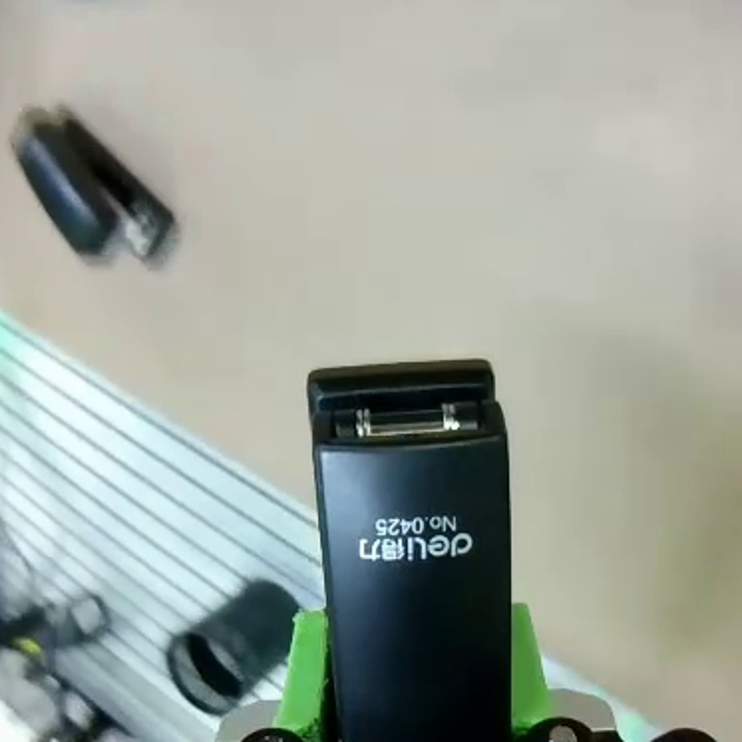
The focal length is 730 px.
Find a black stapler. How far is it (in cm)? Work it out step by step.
Position in the image: (410, 641)
Edges: (330, 644), (512, 630)
Apparent span = √((512 - 330)² + (644 - 630)²) = 183 px
Actual span ≈ 2.7 cm
Depth = focal length · actual span / apparent span = 730 · 2.7 / 183 = 10.8 cm
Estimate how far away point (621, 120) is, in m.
0.262
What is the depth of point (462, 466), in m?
0.100
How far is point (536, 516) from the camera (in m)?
0.337
